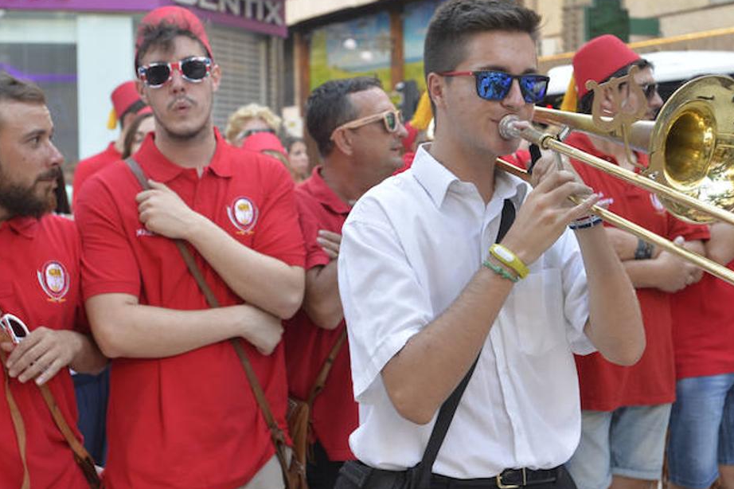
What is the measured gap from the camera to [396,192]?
8.01 ft

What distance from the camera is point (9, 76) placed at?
3.22m

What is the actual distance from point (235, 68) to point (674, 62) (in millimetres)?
6571

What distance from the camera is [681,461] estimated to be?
4.15 m

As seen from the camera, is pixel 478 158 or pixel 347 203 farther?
pixel 347 203

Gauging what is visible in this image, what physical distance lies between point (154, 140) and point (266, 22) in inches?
501

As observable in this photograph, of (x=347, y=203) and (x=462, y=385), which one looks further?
(x=347, y=203)

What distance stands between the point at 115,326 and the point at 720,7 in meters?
18.8

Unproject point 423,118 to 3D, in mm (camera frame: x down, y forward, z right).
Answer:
(-683, 5432, 304)

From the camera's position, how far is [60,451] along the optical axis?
2976 mm

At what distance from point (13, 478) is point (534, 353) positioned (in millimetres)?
1502

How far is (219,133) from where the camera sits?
3.63m

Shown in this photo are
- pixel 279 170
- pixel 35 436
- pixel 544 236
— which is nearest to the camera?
pixel 544 236

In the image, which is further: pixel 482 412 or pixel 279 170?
pixel 279 170

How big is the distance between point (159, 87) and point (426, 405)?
1.61 metres

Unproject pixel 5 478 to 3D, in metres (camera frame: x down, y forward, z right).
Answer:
(0.65, 2.81, -1.00)

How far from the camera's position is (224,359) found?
10.3ft

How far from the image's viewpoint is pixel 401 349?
7.13 feet

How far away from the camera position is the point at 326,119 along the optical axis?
3834 millimetres

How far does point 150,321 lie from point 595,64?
6.90ft

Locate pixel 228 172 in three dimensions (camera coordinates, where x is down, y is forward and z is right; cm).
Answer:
(-24, 333, -46)

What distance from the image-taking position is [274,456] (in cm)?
326

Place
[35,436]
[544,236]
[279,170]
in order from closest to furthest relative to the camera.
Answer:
1. [544,236]
2. [35,436]
3. [279,170]
